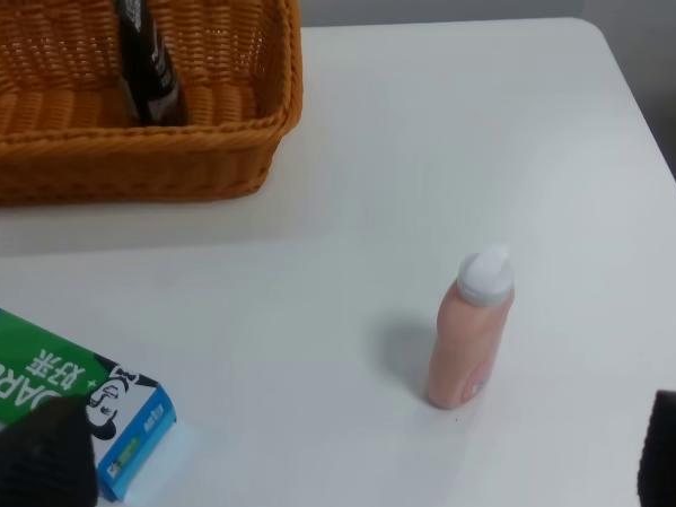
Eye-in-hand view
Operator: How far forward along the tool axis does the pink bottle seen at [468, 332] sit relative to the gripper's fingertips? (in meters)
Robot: 0.217m
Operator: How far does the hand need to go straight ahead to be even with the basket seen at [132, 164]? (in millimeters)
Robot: 365mm
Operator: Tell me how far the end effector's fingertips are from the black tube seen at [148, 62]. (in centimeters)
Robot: 42.6cm
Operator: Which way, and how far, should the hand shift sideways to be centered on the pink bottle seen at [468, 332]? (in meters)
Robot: 0.061m to the right
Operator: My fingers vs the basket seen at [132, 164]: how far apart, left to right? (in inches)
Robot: 5.7in to the left
